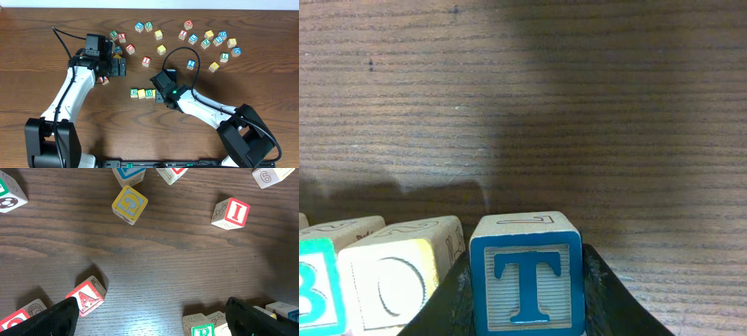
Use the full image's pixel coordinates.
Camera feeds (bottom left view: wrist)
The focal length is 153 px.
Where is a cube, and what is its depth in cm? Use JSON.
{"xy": [86, 297], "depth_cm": 16.1}
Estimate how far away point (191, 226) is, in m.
0.212
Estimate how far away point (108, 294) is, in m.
0.195
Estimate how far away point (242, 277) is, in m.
0.228
